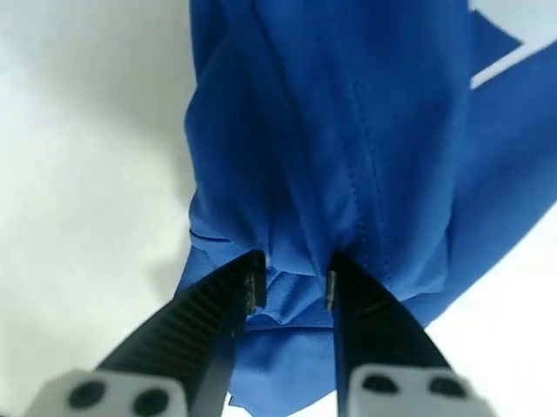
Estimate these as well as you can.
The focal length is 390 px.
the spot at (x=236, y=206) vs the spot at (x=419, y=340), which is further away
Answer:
The spot at (x=236, y=206)
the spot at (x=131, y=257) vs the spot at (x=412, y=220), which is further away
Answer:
The spot at (x=131, y=257)
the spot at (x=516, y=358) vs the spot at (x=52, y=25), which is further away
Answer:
The spot at (x=516, y=358)
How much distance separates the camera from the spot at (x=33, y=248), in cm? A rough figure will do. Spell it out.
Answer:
Seventeen centimetres
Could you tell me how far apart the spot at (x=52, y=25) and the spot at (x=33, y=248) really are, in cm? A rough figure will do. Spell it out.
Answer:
Nine centimetres
